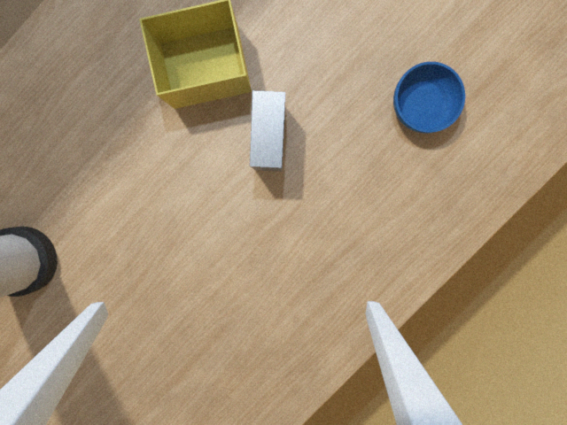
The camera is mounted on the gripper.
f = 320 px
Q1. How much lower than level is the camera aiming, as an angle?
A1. approximately 87 deg

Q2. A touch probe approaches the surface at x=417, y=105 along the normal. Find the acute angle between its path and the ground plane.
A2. approximately 90 deg

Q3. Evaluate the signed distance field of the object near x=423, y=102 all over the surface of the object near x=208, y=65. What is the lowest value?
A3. approximately 7 inches

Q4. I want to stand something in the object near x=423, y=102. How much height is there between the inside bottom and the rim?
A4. approximately 1 inch

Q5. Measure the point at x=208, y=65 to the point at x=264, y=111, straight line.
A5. approximately 5 inches

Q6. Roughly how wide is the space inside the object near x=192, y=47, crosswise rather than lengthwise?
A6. approximately 3 inches

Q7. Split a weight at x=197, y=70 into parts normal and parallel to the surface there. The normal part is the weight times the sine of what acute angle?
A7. approximately 90 deg

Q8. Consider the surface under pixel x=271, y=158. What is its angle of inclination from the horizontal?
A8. approximately 0 deg

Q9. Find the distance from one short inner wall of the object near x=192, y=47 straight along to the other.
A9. approximately 4 inches

